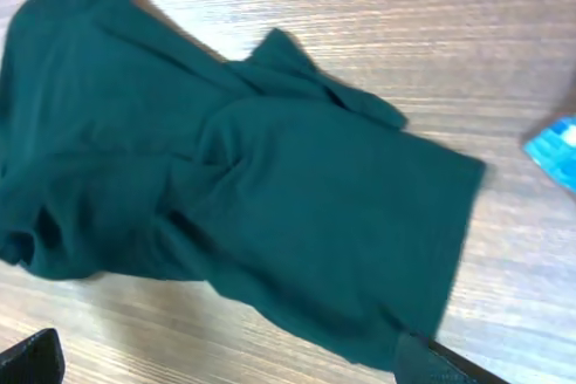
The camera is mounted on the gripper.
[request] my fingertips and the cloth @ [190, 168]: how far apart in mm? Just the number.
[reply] 305
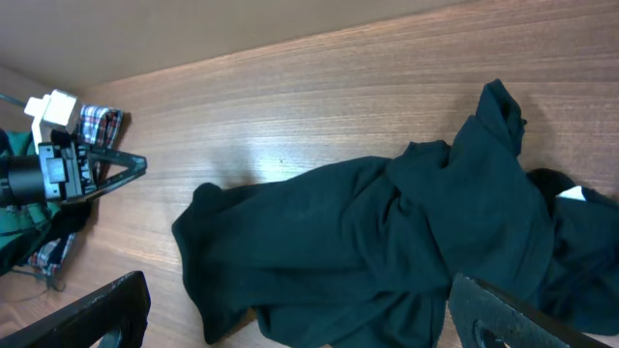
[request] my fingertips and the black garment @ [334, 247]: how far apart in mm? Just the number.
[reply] 251
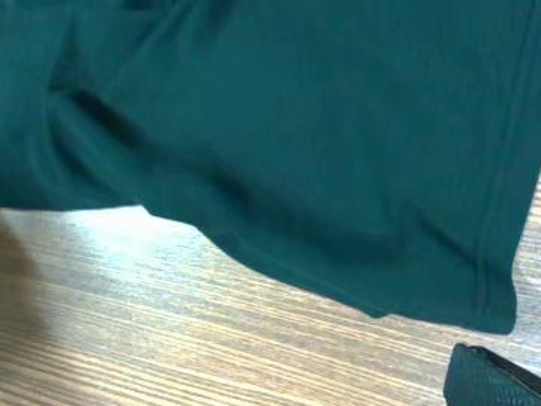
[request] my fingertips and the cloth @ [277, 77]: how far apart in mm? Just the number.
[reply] 208
